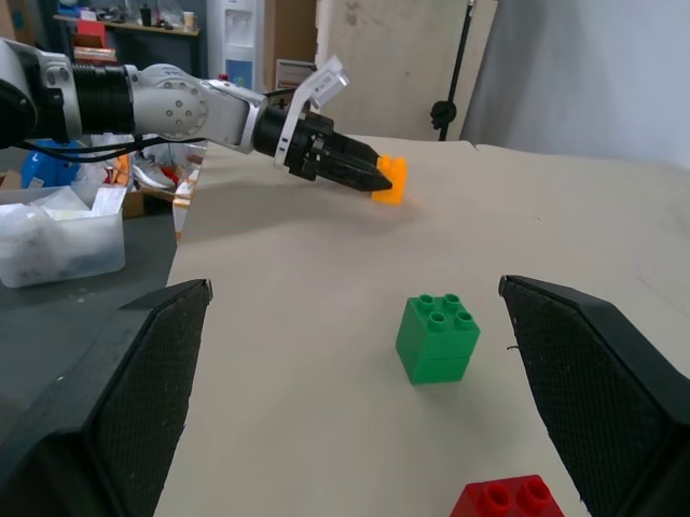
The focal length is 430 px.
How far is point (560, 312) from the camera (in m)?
0.080
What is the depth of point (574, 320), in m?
0.075
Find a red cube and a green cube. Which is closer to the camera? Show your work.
Red cube: at (508, 498), depth: about 13.8 cm
Green cube: at (437, 337), depth: about 22.2 cm
Compare the depths: 13.8 < 22.2
Closer to the camera: red cube
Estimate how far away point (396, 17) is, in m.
1.155
